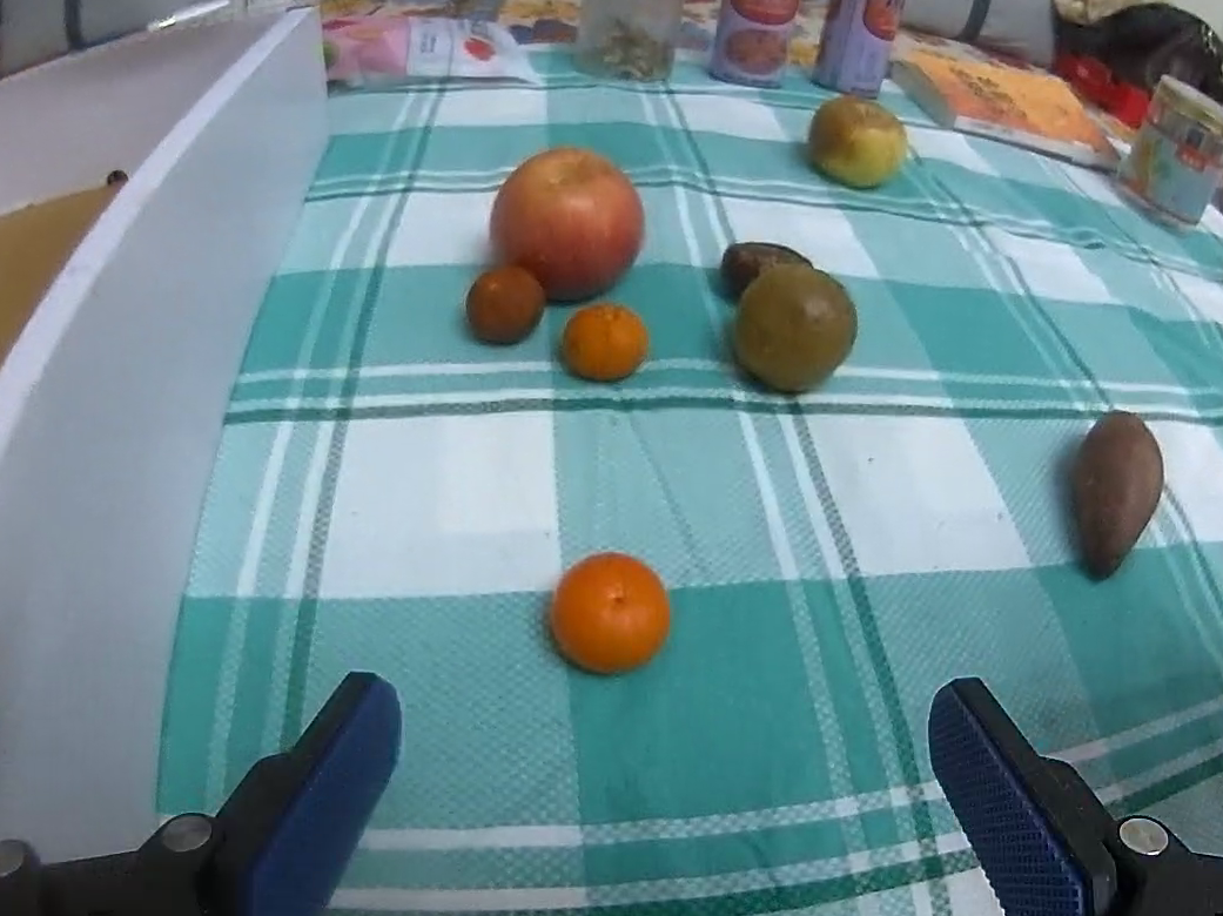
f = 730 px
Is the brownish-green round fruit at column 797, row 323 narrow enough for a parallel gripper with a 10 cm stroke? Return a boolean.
true
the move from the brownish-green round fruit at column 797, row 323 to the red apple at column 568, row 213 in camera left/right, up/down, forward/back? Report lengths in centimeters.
left by 8.7 cm, then up by 4.9 cm, then forward by 1.5 cm
